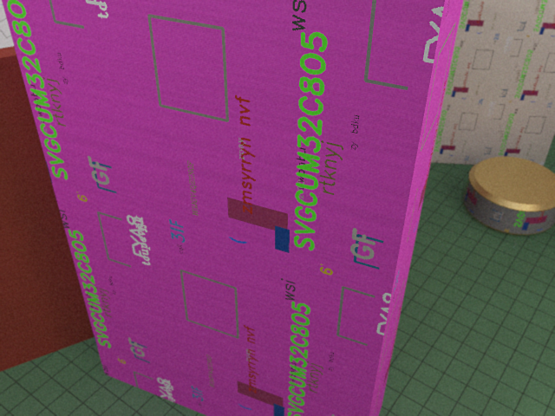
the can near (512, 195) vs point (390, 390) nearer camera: Point (390, 390)
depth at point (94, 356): 16.6 inches
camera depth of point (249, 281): 11.4 inches
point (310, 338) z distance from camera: 11.7 inches
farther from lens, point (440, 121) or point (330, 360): Point (440, 121)
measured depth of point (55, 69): 10.3 inches
